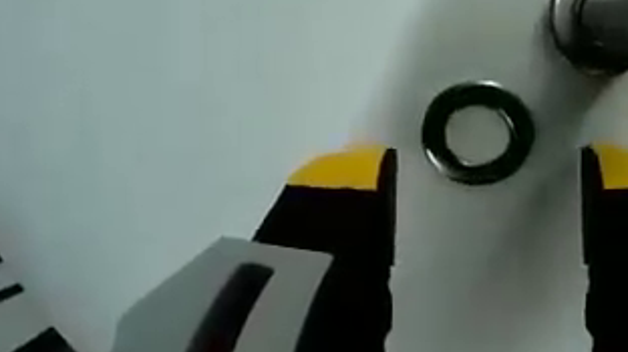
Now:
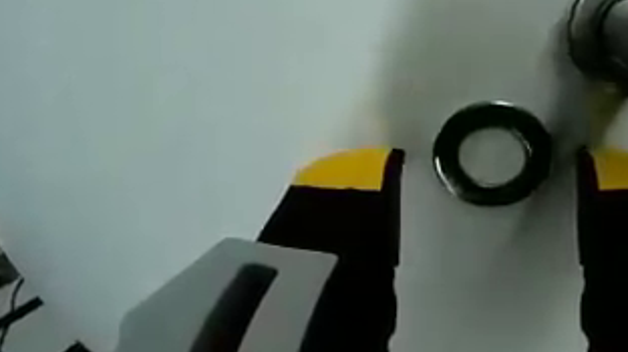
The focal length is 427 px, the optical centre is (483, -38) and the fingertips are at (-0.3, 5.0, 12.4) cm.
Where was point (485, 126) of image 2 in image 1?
[470, 105]
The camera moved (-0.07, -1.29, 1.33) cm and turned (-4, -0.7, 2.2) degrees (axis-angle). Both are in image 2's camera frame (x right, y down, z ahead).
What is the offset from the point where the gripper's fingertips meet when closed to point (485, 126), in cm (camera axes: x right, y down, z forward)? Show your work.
In image 1: (470, 105)
Lens distortion: small
Without the rotation = (470, 105) rotated by (4, 0.7, -2.2) degrees = (480, 73)
Shift in y = 73 - 126 = -53 px
Pixels from centre = 73 - (-38) = 111 px
Depth = (focal length · move down - pixels from centre · move ahead) / shift = (427 · (-1.29) - 111 · 1.33) / (-53) = (-550.83 - 147.63) / (-53) = -698.46 / (-53) = 13.2 cm
Right of the camera ≈ 0.1 cm
Down from the camera ≈ 5.4 cm
Offset = (right, down, depth) - fingertips = (0.1, 5.4, 13.2) - (-0.3, 5.0, 12.4) = (0.4, 0.4, 0.8) cm
Would closing now pinch that exact spot? maybe
